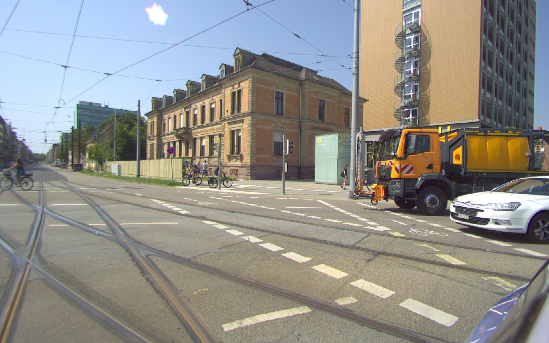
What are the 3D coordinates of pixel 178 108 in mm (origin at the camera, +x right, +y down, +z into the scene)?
(-14711, -9187, 45240)

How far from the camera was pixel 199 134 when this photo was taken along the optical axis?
3927cm

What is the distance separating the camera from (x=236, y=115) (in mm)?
30228

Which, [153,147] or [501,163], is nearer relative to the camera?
[501,163]

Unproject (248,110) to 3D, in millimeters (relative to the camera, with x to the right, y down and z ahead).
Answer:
(-2247, -5599, 28712)

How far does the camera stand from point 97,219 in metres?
7.45

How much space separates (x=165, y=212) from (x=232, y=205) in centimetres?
248

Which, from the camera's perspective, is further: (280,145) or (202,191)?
(280,145)

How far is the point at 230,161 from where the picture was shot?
3150cm

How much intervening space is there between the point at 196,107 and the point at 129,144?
28829 millimetres

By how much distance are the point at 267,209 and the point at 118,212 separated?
183 inches

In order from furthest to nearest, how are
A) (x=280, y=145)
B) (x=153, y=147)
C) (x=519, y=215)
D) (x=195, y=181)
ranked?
1. (x=153, y=147)
2. (x=280, y=145)
3. (x=195, y=181)
4. (x=519, y=215)

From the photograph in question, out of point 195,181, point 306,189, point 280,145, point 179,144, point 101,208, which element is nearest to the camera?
point 101,208

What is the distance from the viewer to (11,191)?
14.4m

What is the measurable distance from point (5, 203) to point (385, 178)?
14459mm

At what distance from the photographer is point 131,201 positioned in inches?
445

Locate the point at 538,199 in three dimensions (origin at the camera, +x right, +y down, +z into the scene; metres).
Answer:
(5.71, 0.63, 6.05)

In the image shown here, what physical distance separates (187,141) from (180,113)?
203 inches

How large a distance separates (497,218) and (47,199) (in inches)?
588

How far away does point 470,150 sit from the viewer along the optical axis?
9984 mm

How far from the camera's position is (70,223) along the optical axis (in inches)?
276

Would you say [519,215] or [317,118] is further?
[317,118]

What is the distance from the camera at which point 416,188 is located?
10718mm
